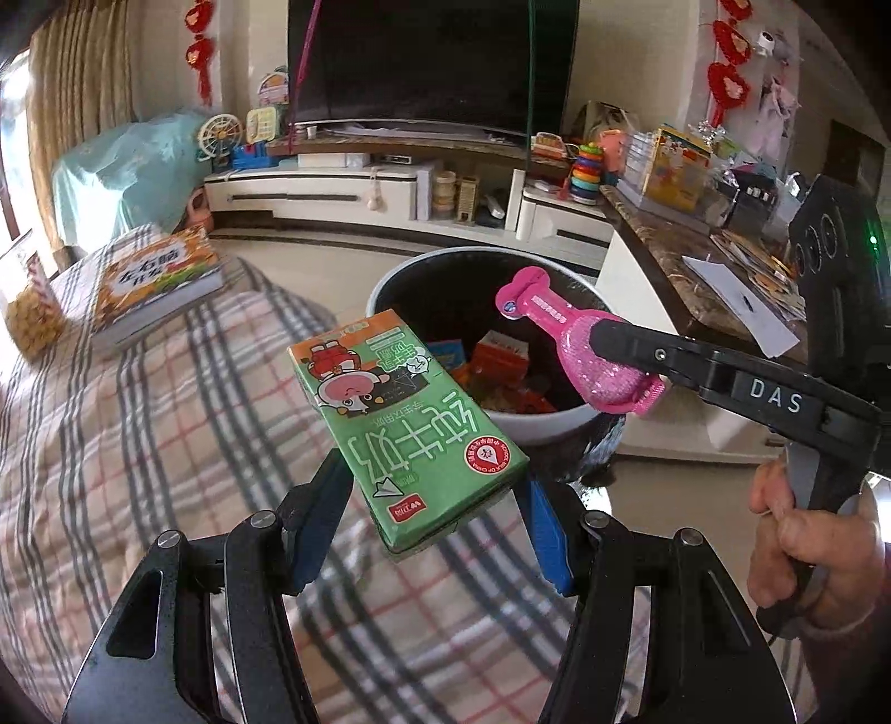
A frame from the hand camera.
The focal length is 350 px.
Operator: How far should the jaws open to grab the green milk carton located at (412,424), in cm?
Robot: ~4.2 cm.
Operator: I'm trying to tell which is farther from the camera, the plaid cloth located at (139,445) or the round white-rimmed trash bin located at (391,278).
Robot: The round white-rimmed trash bin.
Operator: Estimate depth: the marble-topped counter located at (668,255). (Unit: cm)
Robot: ~50.4 cm.
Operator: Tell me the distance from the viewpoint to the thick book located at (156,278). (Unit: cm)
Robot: ~27.0 cm.
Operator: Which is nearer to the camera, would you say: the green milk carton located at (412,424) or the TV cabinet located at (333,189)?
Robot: The green milk carton.
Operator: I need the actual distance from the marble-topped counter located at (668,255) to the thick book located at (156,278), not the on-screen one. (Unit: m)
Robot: ~0.780 m.
